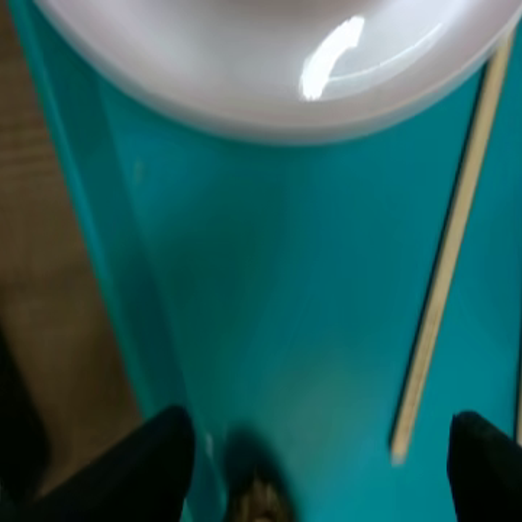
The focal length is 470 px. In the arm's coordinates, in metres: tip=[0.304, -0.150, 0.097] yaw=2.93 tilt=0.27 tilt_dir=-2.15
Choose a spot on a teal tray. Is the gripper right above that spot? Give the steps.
Teal tray: pixel (261, 245)
Going straight down, the gripper lands at: (296, 293)
Error right in the picture ≈ -0.014 m
Error up in the picture ≈ 0.021 m
Picture right, in the arm's axes = (cos(yaw), sin(yaw)) = (cos(2.93), sin(2.93)) = (-0.978, 0.210)
Picture up, in the arm's axes = (-sin(yaw), cos(yaw)) = (-0.210, -0.978)
Move = error right * picture right + error up * picture up = -0.014 * (-0.978, 0.210) + 0.021 * (-0.210, -0.978) = (0.009, -0.023) m
Goal = tip + move = (0.304, -0.150) + (0.009, -0.023) = (0.313, -0.173) m
Length of the move = sqrt(0.009^2 + (-0.023)^2) = 0.025 m
Lined up (within 0.02 m)? 0.025 >= 0.02, so no
